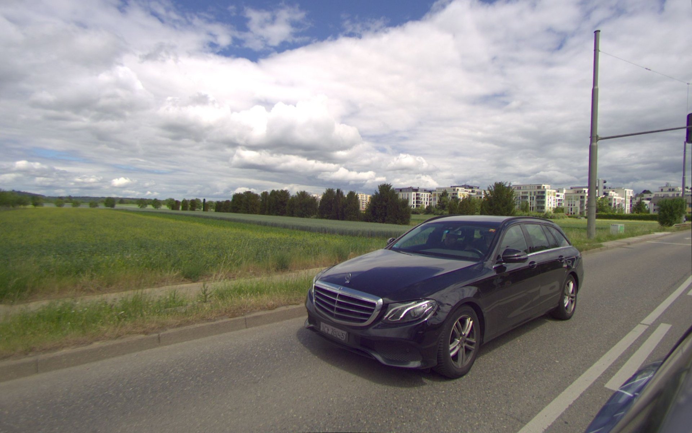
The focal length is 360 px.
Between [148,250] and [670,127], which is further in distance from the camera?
[670,127]

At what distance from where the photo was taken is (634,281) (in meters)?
8.09

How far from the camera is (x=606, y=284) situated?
25.2ft

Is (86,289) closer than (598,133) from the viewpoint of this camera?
Yes

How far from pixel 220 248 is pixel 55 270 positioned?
5.20m

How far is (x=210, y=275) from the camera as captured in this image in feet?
38.7

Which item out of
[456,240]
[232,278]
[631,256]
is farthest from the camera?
[631,256]

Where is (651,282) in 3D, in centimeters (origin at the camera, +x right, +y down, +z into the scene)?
(697, 151, 803)

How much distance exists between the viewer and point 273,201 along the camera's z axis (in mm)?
73224

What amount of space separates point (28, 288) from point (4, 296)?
0.45m

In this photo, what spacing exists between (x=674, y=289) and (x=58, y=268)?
14846 millimetres

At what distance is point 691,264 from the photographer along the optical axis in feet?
35.8

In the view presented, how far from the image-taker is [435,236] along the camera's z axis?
552 centimetres

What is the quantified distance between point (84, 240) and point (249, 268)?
8.89m

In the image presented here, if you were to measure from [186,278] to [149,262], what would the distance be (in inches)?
50.5

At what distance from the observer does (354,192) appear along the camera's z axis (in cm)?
5396

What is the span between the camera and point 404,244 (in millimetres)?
5154

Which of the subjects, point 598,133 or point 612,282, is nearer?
point 612,282

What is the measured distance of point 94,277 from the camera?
9900 millimetres

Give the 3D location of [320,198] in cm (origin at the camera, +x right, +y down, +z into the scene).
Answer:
(-342, -217, 5967)

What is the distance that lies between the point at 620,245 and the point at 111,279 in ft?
67.1

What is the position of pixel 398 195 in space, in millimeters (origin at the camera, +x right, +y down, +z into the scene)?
(7543, -2218, 47119)

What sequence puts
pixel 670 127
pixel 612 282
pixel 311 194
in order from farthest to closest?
pixel 311 194
pixel 670 127
pixel 612 282
